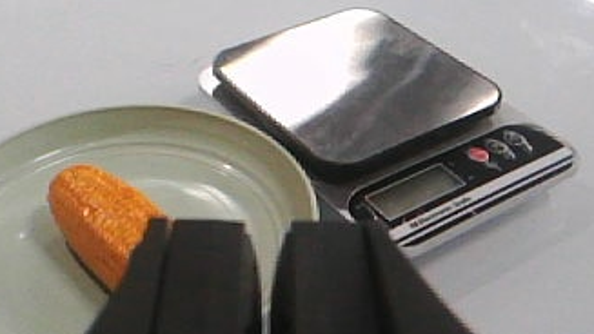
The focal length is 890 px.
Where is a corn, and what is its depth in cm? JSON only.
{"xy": [104, 215], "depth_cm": 42.7}
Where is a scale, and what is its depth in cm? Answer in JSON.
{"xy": [405, 140], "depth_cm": 49.2}
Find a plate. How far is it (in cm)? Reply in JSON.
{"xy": [2, 278], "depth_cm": 43.9}
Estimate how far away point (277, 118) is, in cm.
50.8
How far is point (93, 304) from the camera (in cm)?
42.5
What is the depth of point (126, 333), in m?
0.087
